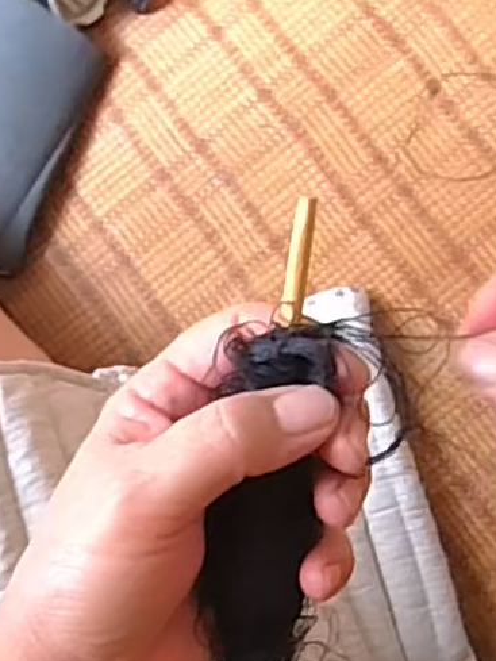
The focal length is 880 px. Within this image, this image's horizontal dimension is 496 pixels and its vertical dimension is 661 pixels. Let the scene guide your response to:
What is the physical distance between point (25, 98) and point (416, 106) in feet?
0.746

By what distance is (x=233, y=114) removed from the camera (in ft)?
1.769

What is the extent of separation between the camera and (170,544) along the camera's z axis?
0.219 m

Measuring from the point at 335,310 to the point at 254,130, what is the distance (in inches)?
4.82

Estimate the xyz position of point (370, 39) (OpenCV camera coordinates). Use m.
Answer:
(0.072, -0.166, 0.536)

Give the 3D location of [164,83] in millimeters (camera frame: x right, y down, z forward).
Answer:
(-49, -145, 551)

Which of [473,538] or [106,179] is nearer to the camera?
[473,538]

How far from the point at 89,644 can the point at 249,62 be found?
40.2 cm

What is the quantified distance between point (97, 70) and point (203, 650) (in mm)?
401

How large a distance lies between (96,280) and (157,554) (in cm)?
33.1

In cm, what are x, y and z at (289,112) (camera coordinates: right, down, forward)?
(2.5, -12.4, 53.3)

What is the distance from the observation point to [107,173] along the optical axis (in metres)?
0.545

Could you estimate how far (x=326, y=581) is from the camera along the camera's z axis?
23.1 centimetres

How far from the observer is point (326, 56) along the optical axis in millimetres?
538

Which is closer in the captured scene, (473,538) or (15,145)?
(473,538)

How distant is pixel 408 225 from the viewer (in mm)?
511

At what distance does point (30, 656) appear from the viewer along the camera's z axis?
22.7 centimetres

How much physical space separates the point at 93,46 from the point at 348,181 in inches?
6.79

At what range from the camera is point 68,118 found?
548 mm

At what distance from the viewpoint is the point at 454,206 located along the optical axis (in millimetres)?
508

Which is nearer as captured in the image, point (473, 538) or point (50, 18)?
point (473, 538)
